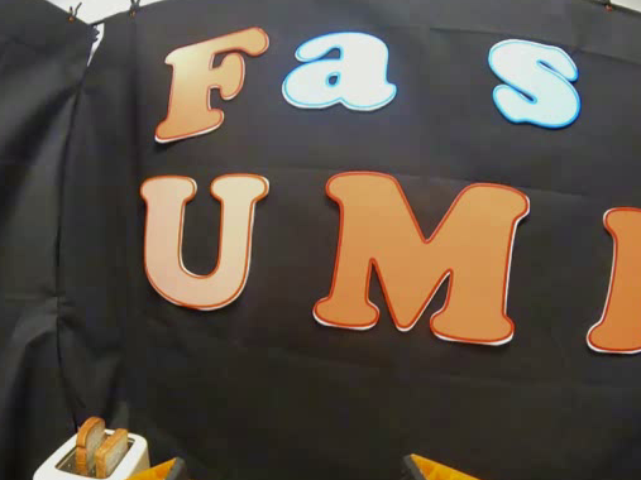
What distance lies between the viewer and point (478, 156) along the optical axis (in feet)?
2.29

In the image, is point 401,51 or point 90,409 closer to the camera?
point 401,51

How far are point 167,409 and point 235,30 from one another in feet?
3.41

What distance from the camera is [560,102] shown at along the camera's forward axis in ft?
2.19

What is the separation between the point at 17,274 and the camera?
76.0 centimetres

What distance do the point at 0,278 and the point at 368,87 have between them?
907 millimetres

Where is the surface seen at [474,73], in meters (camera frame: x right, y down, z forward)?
(0.301, -0.383, 0.716)

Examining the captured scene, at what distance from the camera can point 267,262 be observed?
0.78 metres

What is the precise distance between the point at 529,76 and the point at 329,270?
1.970ft

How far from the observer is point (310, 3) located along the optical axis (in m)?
0.82

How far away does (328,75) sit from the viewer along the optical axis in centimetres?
78.7

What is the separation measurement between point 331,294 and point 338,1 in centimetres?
75.3

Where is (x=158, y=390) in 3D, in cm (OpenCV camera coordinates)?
(-37.6, 39.3, 84.6)

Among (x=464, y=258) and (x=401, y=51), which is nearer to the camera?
(x=464, y=258)

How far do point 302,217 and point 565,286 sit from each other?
50.3 cm

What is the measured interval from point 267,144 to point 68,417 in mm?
895

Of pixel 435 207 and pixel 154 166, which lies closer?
pixel 435 207

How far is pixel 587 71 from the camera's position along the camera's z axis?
0.66 m

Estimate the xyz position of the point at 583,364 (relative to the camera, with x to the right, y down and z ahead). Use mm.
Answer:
(493, 243, 623)

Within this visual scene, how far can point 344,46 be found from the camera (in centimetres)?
78.6

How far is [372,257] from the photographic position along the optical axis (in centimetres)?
73.0
